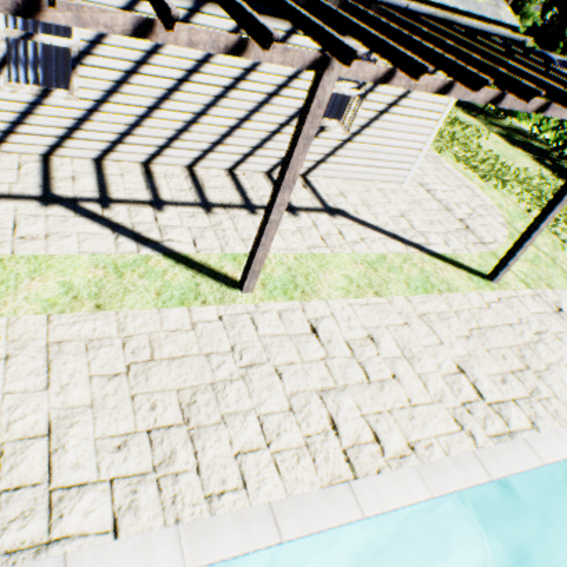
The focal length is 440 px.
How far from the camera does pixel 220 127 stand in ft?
24.7

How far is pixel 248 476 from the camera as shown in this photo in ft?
13.5

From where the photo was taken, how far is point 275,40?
3370 millimetres

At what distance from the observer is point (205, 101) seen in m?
7.07

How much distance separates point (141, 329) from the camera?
4.87 meters

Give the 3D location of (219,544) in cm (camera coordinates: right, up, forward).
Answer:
(-53, -206, 359)

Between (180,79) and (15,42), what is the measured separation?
2361 millimetres

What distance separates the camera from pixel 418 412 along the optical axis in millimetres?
5390

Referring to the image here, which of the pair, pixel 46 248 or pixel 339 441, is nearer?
pixel 339 441

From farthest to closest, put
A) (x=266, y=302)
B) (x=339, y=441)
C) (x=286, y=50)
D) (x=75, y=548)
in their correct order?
(x=266, y=302) → (x=339, y=441) → (x=286, y=50) → (x=75, y=548)

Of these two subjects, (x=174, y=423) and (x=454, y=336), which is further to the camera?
(x=454, y=336)

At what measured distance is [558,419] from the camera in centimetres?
612

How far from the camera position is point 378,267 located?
740 cm

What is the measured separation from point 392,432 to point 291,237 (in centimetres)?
338

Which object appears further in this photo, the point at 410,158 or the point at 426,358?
the point at 410,158

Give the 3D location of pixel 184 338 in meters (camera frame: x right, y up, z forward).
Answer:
(-1.14, -0.62, 4.99)

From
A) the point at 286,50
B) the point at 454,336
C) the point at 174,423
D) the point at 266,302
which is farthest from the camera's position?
the point at 454,336

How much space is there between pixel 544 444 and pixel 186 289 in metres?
4.64

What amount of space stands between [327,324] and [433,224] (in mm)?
4400

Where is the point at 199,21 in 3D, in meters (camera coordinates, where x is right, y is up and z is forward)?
(-1.23, 3.83, 6.18)

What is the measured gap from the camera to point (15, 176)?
605cm

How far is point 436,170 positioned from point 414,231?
3710mm

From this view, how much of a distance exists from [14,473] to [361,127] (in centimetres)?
789
